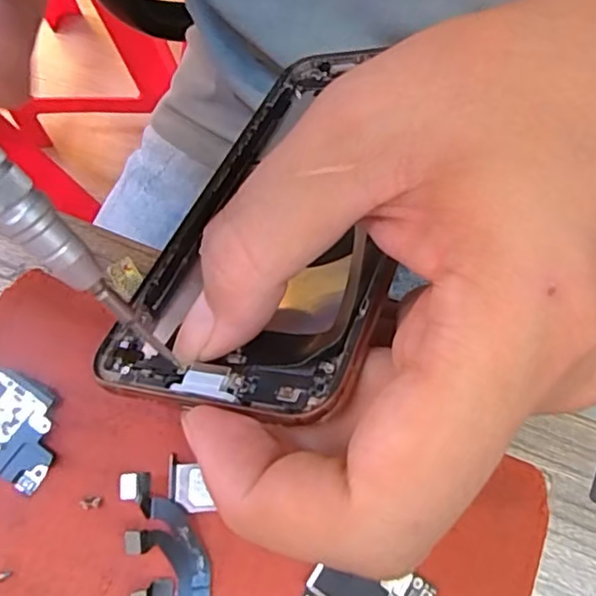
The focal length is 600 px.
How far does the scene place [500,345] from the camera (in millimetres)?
97

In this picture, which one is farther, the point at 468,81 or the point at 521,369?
the point at 468,81

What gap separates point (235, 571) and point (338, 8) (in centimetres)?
24.1

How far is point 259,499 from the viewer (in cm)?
11.1

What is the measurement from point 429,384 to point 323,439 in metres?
0.037

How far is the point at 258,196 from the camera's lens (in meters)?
0.127

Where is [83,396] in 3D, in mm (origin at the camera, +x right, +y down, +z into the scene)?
(-57, 26, 169)

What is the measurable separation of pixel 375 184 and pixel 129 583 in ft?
0.364

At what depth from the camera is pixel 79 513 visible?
6.23 inches

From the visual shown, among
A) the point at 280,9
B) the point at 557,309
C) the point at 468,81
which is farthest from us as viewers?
the point at 280,9

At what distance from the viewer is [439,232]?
112 mm

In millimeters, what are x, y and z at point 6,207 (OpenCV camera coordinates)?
(-51, -16, 111)

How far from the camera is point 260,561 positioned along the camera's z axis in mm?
151

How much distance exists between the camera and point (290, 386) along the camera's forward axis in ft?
0.446

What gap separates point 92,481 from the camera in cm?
16.0

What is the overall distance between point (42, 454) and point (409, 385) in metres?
0.106

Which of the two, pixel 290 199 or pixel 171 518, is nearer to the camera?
pixel 290 199

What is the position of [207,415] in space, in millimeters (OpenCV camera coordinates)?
(-18, 24, 130)

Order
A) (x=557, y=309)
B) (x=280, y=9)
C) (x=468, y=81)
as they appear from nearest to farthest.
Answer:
(x=557, y=309)
(x=468, y=81)
(x=280, y=9)

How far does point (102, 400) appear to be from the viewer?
168 millimetres

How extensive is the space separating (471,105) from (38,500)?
14.0 centimetres

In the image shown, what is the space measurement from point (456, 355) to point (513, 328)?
10 mm

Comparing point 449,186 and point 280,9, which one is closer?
point 449,186
